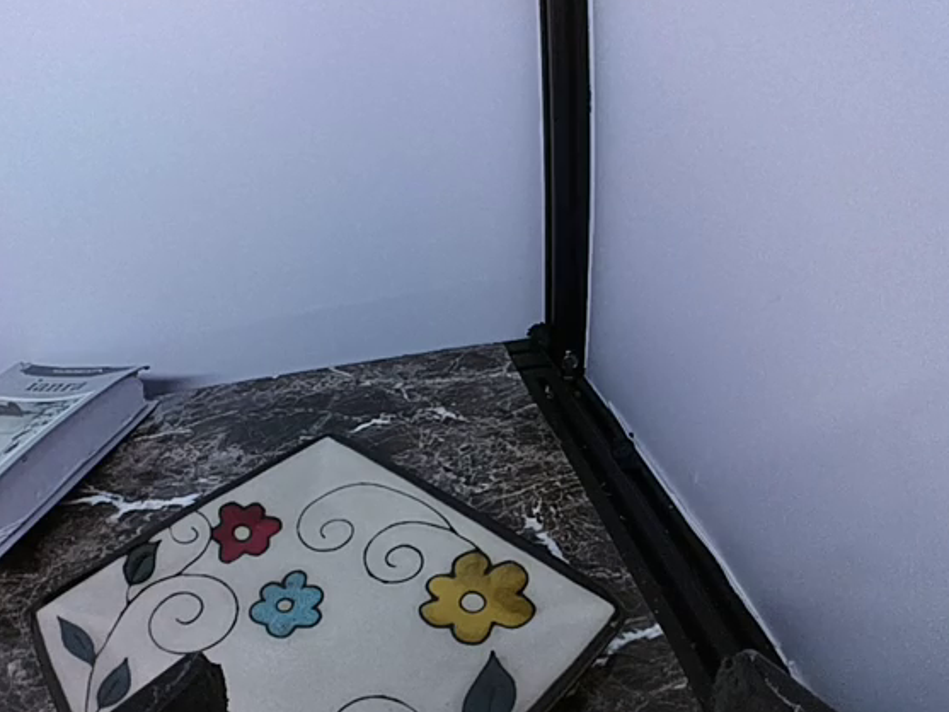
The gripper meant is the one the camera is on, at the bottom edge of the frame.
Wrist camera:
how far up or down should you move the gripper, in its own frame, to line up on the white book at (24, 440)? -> 6.4 cm down
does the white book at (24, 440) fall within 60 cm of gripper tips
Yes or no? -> yes
